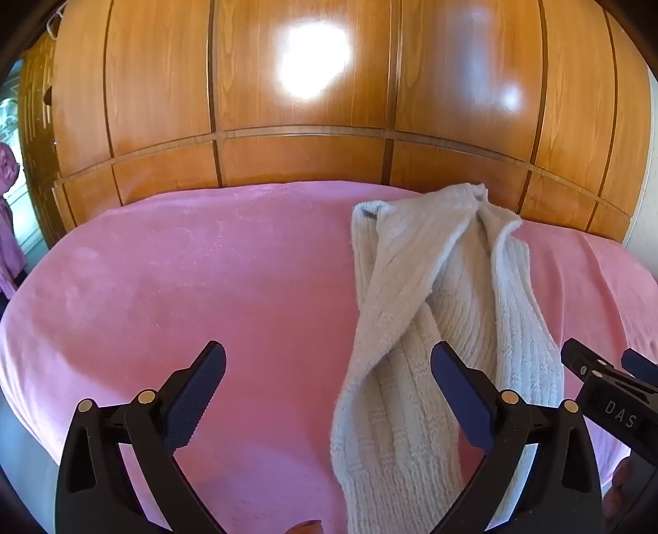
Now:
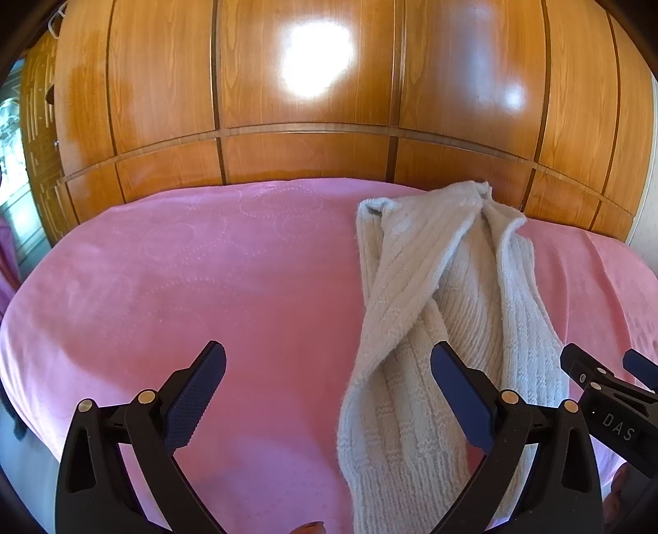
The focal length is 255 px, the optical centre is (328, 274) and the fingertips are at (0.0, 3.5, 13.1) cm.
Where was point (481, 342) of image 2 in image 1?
[474, 348]
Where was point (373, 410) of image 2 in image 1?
[366, 415]
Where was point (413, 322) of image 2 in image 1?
[406, 327]
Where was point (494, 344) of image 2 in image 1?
[487, 349]
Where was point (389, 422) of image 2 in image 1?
[382, 427]
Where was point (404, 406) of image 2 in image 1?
[397, 411]
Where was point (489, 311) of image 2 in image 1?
[483, 316]
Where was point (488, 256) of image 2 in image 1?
[482, 260]
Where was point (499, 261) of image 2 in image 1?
[494, 265]
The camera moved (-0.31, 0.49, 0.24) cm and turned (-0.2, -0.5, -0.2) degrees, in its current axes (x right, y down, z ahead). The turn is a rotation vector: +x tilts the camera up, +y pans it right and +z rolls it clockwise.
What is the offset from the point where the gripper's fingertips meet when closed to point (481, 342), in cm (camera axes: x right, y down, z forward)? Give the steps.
In image 1: (474, 348)
Lens distortion: too large to triangulate
Depth by eye ~ 18.4 cm
Right of the camera ~ 13.2 cm
Down from the camera ~ 5.9 cm
From the fingertips = (right, down, depth) - fingertips = (13.2, 5.9, 18.4) - (0.0, 3.5, 13.1) = (13.2, 2.4, 5.3) cm
If I closed now, would that point be between the fingertips? no
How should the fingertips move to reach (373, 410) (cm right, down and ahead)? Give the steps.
In image 1: (366, 415)
Lens distortion: too large to triangulate
Depth by eye ~ 17.1 cm
Right of the camera ~ 3.4 cm
Down from the camera ~ 10.3 cm
From the fingertips = (right, down, depth) - fingertips = (3.4, 10.3, 17.1) - (0.0, 3.5, 13.1) = (3.4, 6.8, 4.0) cm
If I closed now, would that point be between the fingertips? no
